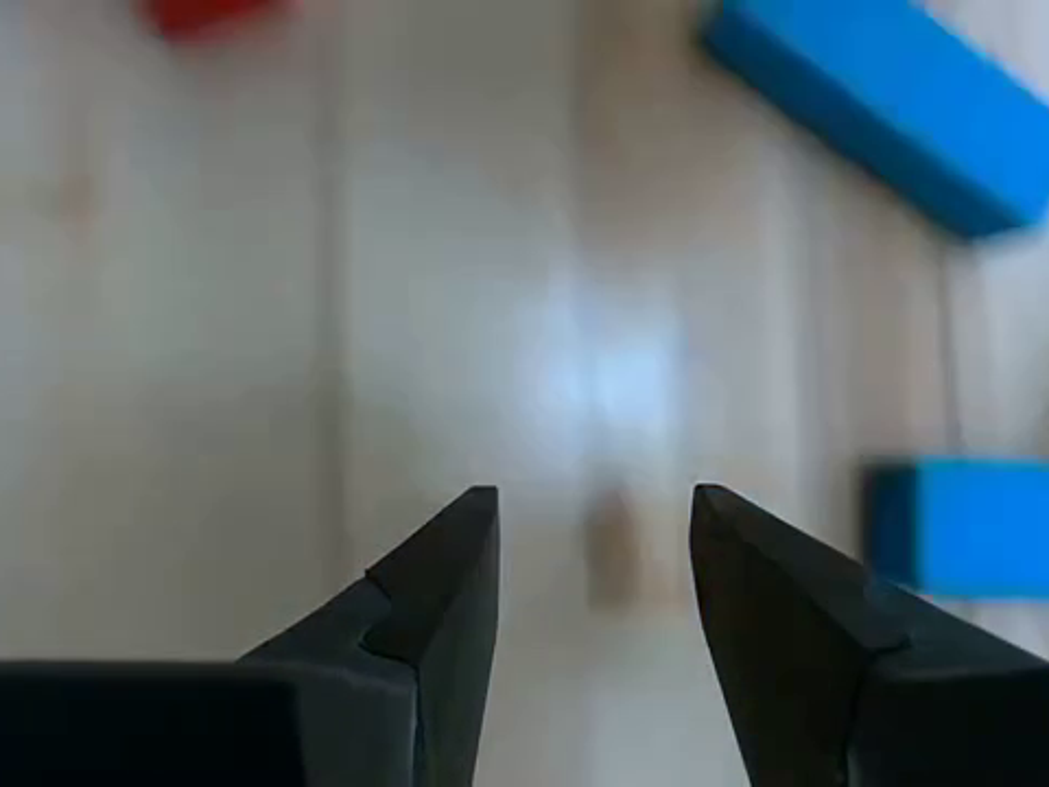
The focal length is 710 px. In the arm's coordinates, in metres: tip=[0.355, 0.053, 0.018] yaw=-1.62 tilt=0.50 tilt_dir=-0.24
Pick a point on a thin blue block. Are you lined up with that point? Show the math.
Thin blue block: pixel (986, 527)
Going straight down, the gripper lands at: (570, 513)
Gap right in the picture ≈ 0.072 m
Gap up in the picture ≈ -0.002 m
Picture right, in the arm's axes = (cos(yaw), sin(yaw)) = (cos(-1.62), sin(-1.62)) = (-0.049, -0.999)
Picture up, in the arm's axes = (-sin(yaw), cos(yaw)) = (0.999, -0.049)
Move = gap right · picture right + gap up · picture up = 0.072 · (-0.049, -0.999) + (-0.002) · (0.999, -0.049) = (-0.006, -0.072) m
New position = tip + move = (0.355, 0.053) + (-0.006, -0.072) = (0.349, -0.019) m
Distance to move = √((-0.006)² + (-0.072)²) = 0.072 m
Lined up (within 0.02 m)? 0.072 ≥ 0.02, so no
